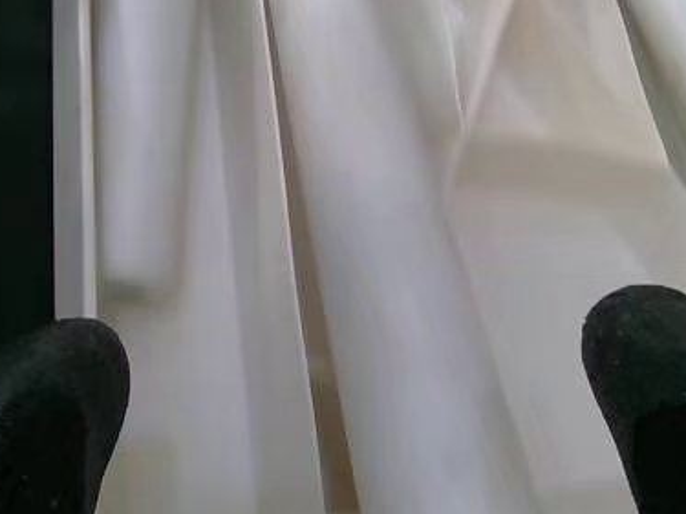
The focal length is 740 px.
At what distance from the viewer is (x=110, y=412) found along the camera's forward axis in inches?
3.66

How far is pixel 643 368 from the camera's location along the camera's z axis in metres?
0.086

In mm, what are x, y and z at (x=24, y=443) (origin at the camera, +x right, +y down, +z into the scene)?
(-31, 18, 70)

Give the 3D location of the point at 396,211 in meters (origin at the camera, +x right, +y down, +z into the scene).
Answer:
(0.010, -0.009, 0.148)

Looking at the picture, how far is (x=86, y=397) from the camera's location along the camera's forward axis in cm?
8.4

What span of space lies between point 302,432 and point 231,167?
0.195 ft

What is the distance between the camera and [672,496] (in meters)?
0.081

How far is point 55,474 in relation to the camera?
0.078 meters

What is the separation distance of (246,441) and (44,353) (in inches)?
2.68

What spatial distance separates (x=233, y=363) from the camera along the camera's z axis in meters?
0.152

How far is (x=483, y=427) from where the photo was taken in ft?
0.443

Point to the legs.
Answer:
(350, 240)

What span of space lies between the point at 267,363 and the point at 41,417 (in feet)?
0.257

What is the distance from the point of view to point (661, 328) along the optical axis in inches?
3.43
